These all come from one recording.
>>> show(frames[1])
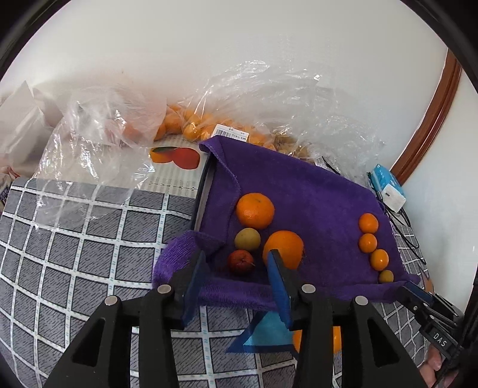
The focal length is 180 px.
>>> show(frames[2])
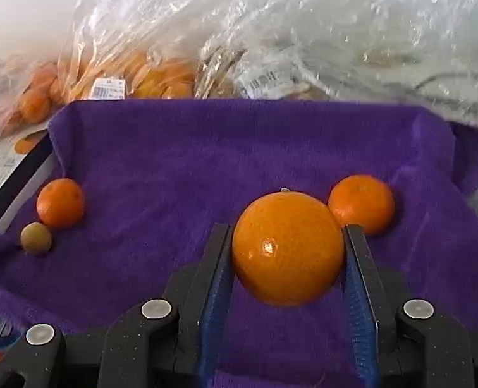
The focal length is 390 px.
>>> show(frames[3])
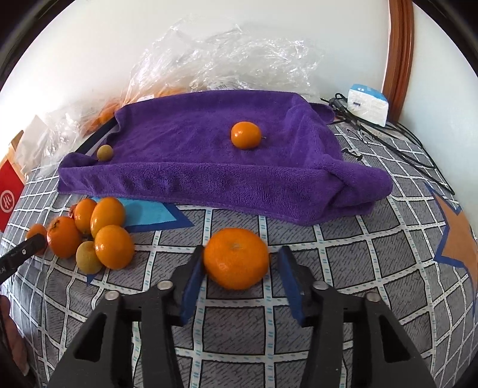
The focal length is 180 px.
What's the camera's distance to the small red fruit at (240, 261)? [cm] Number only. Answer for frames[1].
15.5
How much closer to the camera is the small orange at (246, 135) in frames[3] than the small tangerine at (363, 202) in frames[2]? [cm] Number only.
3.4
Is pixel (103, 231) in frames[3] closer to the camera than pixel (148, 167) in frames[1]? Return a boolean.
true
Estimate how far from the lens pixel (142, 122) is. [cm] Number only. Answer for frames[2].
33.3
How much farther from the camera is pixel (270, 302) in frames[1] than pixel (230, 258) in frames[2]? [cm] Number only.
2.2
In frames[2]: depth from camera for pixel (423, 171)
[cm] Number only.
21.5
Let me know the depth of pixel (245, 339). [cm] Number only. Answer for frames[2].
20.3
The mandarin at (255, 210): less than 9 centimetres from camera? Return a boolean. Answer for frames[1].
false
